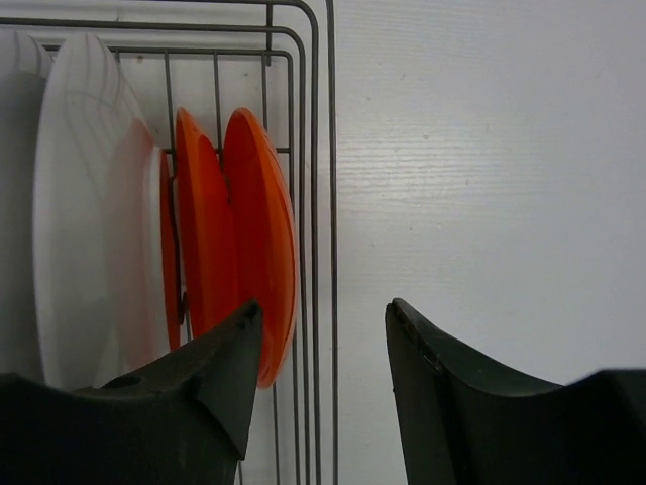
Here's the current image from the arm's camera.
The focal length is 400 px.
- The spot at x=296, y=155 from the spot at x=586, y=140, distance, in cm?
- about 22.0 cm
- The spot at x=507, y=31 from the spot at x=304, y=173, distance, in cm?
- about 17.4 cm
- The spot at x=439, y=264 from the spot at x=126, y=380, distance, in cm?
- about 26.4 cm
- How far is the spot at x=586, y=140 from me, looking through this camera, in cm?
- about 29.8 cm
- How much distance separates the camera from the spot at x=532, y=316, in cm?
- about 32.5 cm
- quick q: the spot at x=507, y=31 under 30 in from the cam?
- yep
